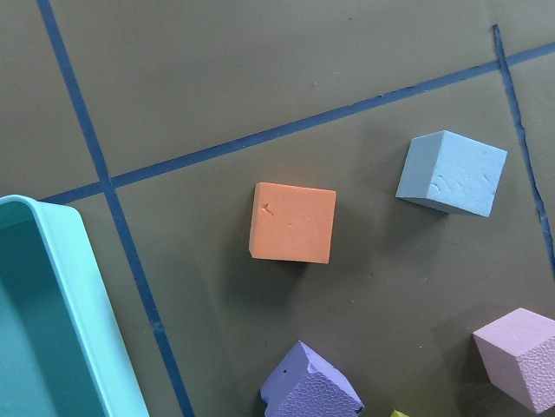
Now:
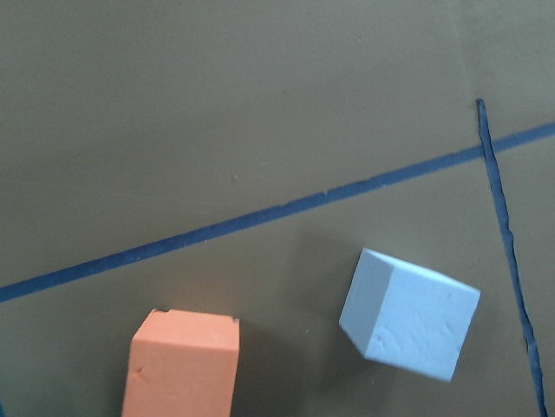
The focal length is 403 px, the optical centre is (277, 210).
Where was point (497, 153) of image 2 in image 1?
[510, 66]
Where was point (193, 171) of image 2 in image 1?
[284, 79]
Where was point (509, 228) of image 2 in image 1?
[521, 124]
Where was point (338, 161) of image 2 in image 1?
[391, 71]
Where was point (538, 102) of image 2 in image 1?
[537, 27]
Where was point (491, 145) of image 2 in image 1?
[505, 60]
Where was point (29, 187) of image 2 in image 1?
[163, 90]
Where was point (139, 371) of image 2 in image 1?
[266, 206]
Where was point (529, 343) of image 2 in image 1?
[541, 214]
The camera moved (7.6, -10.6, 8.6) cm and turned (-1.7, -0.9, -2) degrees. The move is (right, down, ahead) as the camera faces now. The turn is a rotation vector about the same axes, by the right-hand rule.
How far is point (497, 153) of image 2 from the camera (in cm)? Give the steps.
Match in image 1: (510, 66)
Lens distortion: small
With the camera's turn undone = (510, 66) rotated by (1.7, 0.9, 2) degrees = (526, 59)
Shift in y = 59 - 153 = -94 px
Pixels from centre = 59 - 210 = -151 px
Depth = (focal length × move down - pixels from centre × move ahead) / shift = (403 × (-10.6) - (-151) × 8.6) / (-94) = (-4271.8 - (-1298.6)) / (-94) = -2973.2 / (-94) = 31.6 cm
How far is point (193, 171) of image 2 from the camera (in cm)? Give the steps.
Match in image 1: (284, 79)
Lens distortion: small
With the camera's turn undone = (284, 79) rotated by (1.7, 0.9, 2) degrees = (295, 66)
Shift in y = 66 - 171 = -105 px
Pixels from centre = 66 - 210 = -144 px
Depth = (focal length × move down - pixels from centre × move ahead) / shift = (403 × (-10.6) - (-144) × 8.6) / (-105) = (-4271.8 - (-1238.4)) / (-105) = -3033.4 / (-105) = 28.9 cm
